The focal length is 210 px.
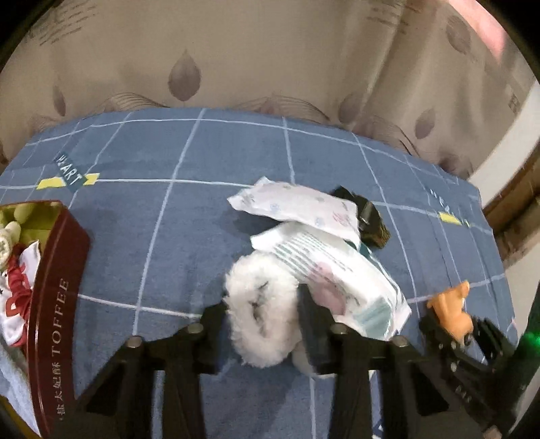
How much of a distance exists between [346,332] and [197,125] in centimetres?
27.6

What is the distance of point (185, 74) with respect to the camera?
8.74 inches

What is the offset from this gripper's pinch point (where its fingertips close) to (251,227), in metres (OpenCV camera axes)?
(-0.012, -0.040, 0.043)

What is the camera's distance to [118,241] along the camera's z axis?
0.466 ft

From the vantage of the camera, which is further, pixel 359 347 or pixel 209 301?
pixel 209 301

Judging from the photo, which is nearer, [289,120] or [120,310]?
[120,310]

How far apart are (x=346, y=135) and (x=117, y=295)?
361 millimetres

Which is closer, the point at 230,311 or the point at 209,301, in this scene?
the point at 230,311

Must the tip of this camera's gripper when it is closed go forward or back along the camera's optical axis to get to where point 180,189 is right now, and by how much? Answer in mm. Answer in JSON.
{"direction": "forward", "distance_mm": 50}

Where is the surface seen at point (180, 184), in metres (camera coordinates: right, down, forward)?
(-0.083, -0.047, 0.184)

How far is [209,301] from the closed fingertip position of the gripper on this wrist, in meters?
0.04

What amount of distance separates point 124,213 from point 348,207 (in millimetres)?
203

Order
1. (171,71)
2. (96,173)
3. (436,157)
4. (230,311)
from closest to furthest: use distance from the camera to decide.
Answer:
(230,311) → (96,173) → (171,71) → (436,157)

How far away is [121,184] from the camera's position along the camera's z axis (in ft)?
0.56

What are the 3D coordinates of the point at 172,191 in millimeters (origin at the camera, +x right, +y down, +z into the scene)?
(-88, -39, 178)

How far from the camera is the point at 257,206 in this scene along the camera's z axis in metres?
0.14

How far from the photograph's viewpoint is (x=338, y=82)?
23.5 centimetres

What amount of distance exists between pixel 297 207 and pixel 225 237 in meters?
0.06

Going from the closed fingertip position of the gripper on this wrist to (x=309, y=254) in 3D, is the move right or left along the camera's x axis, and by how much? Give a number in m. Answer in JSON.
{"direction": "right", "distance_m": 0.026}

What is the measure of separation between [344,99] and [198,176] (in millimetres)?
243

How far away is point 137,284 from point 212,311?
7.9 centimetres

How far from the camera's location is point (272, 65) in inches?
8.76

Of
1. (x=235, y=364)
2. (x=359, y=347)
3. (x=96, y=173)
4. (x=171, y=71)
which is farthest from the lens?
(x=171, y=71)

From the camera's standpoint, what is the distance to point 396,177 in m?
0.27

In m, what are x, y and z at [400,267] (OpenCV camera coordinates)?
(0.139, 0.035, 0.180)

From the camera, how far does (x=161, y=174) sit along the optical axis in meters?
0.19

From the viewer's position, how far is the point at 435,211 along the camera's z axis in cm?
25.0
